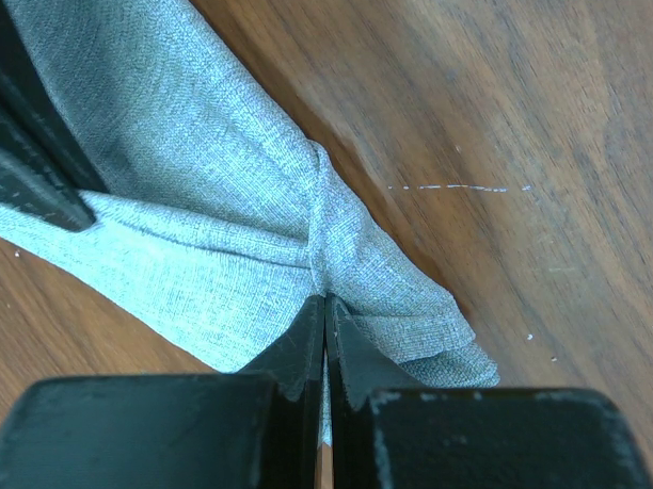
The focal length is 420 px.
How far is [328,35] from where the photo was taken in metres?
0.133

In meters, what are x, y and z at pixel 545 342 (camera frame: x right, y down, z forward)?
(0.077, 0.034, 0.144)

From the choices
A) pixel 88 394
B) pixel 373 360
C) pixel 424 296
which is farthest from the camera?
pixel 424 296

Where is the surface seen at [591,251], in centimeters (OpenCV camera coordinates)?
(8.5, 0.2, 13.2)

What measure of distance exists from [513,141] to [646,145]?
0.120ft

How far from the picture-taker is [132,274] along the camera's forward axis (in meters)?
0.154

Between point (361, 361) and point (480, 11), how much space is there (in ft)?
0.345

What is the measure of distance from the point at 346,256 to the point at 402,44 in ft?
0.221

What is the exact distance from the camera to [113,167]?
155 mm

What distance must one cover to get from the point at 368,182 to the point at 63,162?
92 mm

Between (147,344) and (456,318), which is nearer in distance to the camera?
(456,318)

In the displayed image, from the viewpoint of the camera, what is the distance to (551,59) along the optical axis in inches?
4.75

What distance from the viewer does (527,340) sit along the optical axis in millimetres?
146

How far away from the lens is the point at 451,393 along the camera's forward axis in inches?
1.30

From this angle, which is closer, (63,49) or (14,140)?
(14,140)

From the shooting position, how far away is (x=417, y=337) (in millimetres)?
131

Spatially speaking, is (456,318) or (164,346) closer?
(456,318)

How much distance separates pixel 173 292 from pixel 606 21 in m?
0.160

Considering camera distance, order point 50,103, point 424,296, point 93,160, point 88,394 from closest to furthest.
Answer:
point 88,394 < point 50,103 < point 424,296 < point 93,160

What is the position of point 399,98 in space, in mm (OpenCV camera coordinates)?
(23, -46, 133)

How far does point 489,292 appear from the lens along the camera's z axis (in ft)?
0.472

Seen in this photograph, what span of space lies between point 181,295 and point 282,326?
0.039 meters

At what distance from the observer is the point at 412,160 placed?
0.138 m
